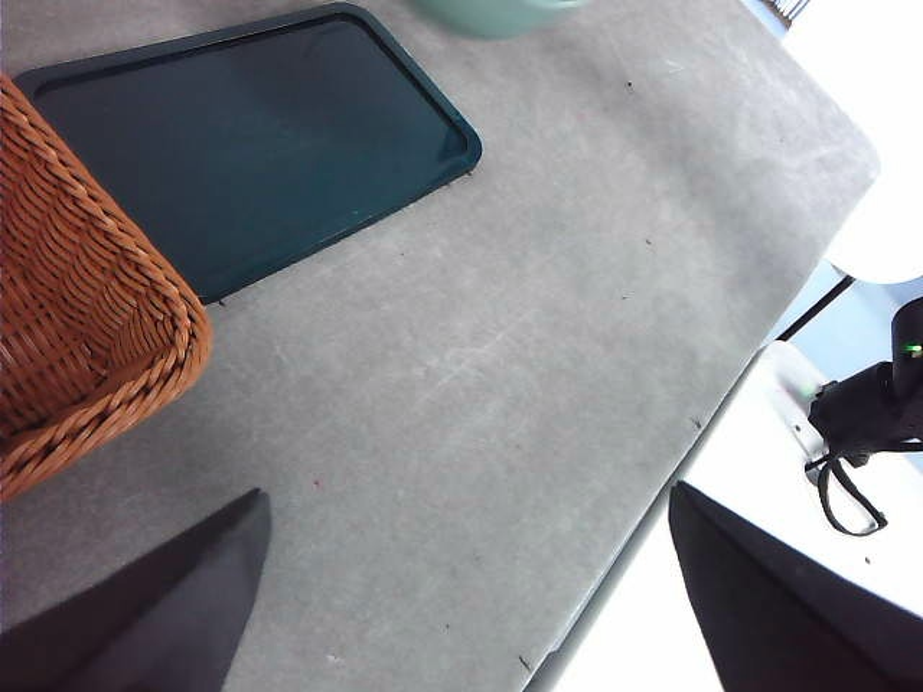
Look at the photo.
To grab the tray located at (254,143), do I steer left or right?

left

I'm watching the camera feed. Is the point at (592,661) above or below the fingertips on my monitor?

below

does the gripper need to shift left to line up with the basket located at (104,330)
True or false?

true

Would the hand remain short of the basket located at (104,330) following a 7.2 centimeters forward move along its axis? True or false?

true

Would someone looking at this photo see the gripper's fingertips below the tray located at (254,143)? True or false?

true

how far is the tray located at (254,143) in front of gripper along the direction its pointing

324 millimeters

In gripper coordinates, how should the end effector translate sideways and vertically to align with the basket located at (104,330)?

167 millimeters left, 27 millimeters down

